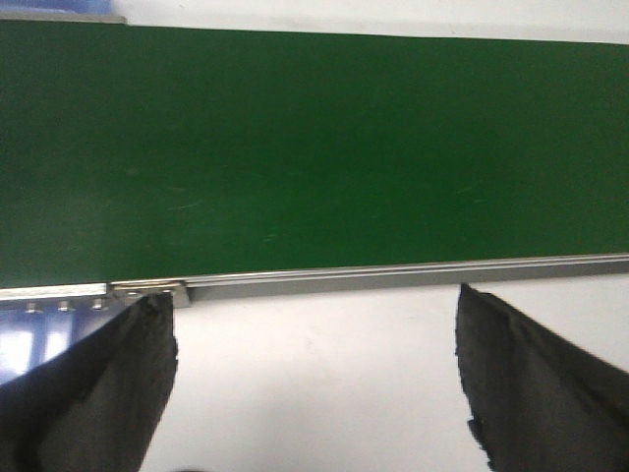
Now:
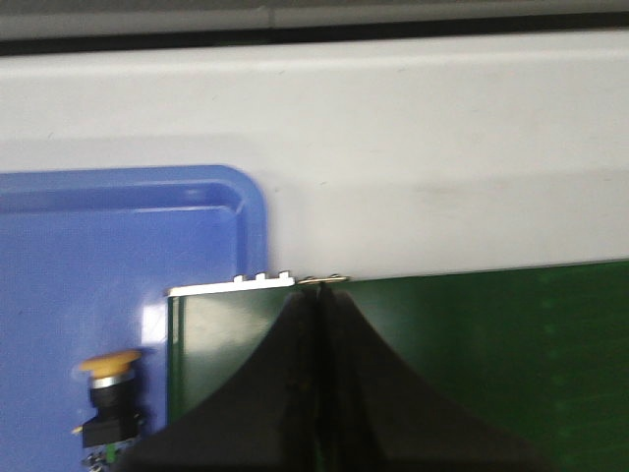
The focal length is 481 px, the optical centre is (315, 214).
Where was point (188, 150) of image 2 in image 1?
out of view
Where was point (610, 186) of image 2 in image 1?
[452, 32]
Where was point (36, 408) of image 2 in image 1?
out of view
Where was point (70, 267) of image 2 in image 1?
out of view
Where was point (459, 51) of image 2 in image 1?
out of view
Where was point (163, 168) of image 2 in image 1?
out of view
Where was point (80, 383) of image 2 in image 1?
out of view
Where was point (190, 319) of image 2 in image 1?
out of view
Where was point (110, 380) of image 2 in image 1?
out of view
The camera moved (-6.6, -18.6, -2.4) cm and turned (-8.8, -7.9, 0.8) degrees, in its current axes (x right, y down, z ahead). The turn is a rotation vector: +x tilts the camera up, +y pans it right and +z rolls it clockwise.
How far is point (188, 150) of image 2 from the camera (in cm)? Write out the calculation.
In image 1: out of view, so can't triangulate
Depth by eye: about 36.7 cm
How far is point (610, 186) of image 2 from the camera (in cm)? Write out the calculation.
In image 1: (452, 32)
Lens distortion: small
Without the rotation = (452, 32) rotated by (8.8, 7.9, -0.8) degrees = (538, -74)
Disparity in y = -74 - 186 = -260 px
Pixels from centre = -74 - 214 = -288 px
Depth = (focal length * move down - pixels from centre * move ahead) / disparity = (481 * (-18.6) - (-288) * (-2.4)) / (-260) = (-8946.6 - 691.2) / (-260) = -9637.8 / (-260) = 37.1 cm
